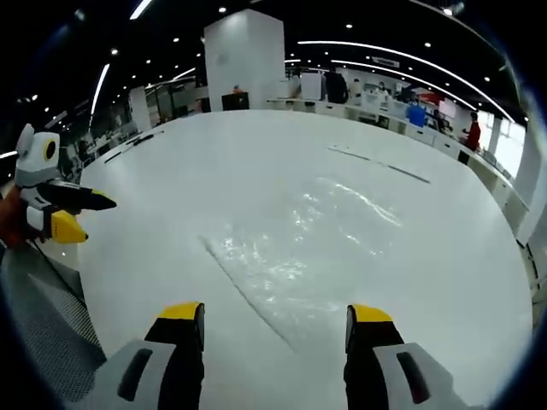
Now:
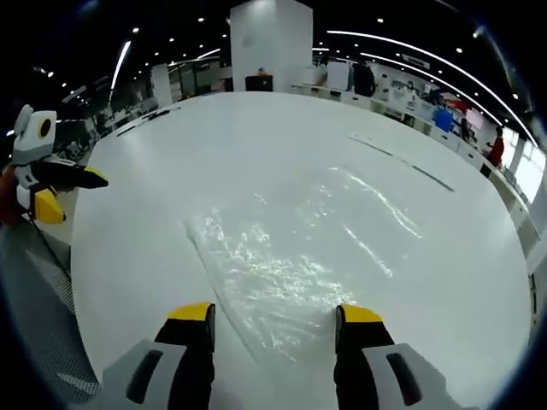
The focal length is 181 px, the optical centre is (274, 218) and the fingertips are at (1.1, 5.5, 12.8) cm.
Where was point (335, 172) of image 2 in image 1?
[320, 181]
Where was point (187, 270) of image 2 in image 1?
[210, 279]
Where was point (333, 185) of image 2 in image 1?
[320, 193]
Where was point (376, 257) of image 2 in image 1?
[365, 250]
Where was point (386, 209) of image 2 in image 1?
[368, 207]
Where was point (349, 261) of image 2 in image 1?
[343, 256]
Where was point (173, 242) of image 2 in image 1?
[191, 256]
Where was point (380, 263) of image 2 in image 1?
[370, 254]
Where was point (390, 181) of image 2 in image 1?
[370, 183]
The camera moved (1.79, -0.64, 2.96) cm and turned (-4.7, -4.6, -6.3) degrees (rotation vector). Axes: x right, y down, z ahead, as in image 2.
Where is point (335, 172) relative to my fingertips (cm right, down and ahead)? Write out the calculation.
Match in image 1: (320, 181)
Lens distortion: small
Corrected for the turn = (320, 181) rotated by (4.7, 4.6, 6.3) degrees = (342, 170)
Shift in x = 342 − 335 = 7 px, too small to triangulate
Depth ≈ 26.1 cm
Right of the camera ≈ 9.4 cm
Down from the camera ≈ -7.1 cm
From the fingertips = (right, down, depth) − fingertips = (9.4, -7.1, 26.1) − (1.1, 5.5, 12.8) = (8.3, -12.6, 13.3) cm
If I closed now, would that point be between the fingertips? no
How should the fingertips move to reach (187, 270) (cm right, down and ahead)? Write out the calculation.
Match in image 1: (210, 279)
Lens distortion: too large to triangulate
Depth ≈ 14.5 cm
Right of the camera ≈ -7.9 cm
Down from the camera ≈ 4.7 cm
From the fingertips = (right, down, depth) − fingertips = (-7.9, 4.7, 14.5) − (1.1, 5.5, 12.8) = (-9.0, -0.8, 1.7) cm
If I closed now, would that point be between the fingertips? no
